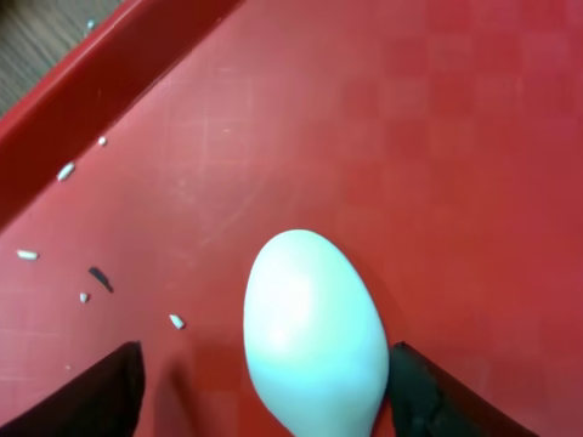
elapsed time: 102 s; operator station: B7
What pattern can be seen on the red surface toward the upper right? It has a faint checkered pattern of lighter and darker red squares.
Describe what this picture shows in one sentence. A smooth, pale, rounded object sits near two dark gripper fingers over a red tray-like surface with small bits scattered on it.
What's the camera's distance to the point at (420, 45)? Report lengths in millimeters. 115 mm
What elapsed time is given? 102 s
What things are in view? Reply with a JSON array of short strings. ["red tray-like surface with a raised edge", "smooth pale rounded object", "small pale bits", "small dark bit", "two dark gripper fingers"]
